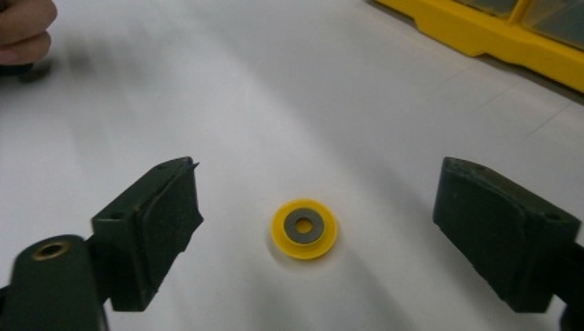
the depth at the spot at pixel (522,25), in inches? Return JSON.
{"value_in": 7.5}
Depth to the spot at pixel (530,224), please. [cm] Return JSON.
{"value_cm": 6.6}
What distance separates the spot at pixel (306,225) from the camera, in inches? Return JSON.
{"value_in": 5.5}
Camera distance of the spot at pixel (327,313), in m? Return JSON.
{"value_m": 0.117}
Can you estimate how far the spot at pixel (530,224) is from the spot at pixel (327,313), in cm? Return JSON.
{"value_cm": 7.9}
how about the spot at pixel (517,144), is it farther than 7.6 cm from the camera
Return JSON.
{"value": true}
